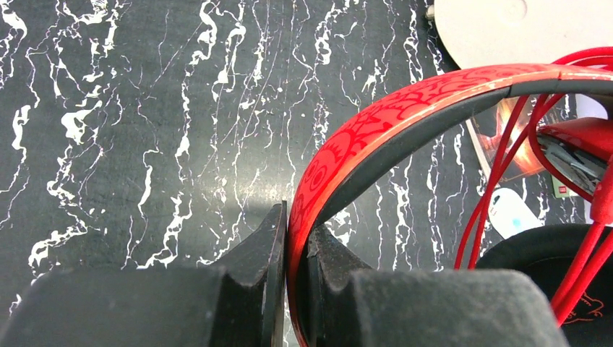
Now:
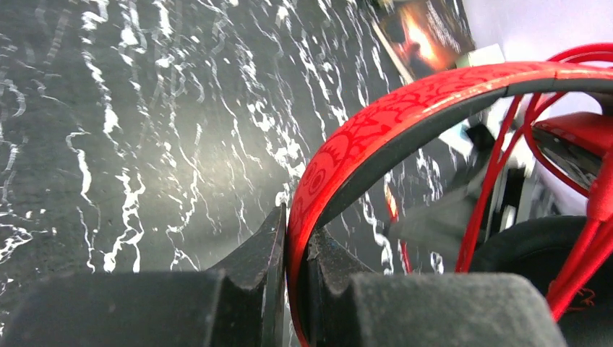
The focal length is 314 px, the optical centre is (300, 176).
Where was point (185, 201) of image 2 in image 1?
[223, 238]
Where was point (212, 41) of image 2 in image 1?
[295, 95]
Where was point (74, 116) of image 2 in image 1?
[156, 135]
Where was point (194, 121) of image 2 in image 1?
[254, 164]
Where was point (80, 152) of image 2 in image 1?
[150, 168]
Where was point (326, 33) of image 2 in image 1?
hidden
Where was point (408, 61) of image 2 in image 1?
[493, 156]
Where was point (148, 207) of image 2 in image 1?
[188, 234]
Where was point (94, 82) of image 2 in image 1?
[182, 110]
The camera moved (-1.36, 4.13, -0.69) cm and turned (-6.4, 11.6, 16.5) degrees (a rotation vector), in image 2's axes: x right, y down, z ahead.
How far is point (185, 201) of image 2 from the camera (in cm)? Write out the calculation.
Match in image 1: (223, 238)
Lens distortion: small
Corrected for the turn = (223, 238) rotated by (6.4, -11.6, -16.5) degrees = (172, 235)
Parallax in y = 235 − 201 = 34 px
Pixels from centre = 235 − 176 = 59 px
Depth = (focal length × move down − pixels from centre × move ahead) / parallax = (314 × 4.13 − 59 × (-0.69)) / 34 = (1296.82 − (-40.71)) / 34 = 1337.53 / 34 = 39.3 cm
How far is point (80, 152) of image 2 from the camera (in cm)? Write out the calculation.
Match in image 1: (150, 168)
Lens distortion: small
Corrected for the turn = (150, 168) rotated by (6.4, -11.6, -16.5) degrees = (62, 189)
Parallax in y = 189 − 152 = 37 px
Pixels from centre = 189 − 176 = 13 px
Depth = (focal length × move down − pixels from centre × move ahead) / parallax = (314 × 4.13 − 13 × (-0.69)) / 37 = (1296.82 − (-8.97)) / 37 = 1305.79 / 37 = 35.3 cm
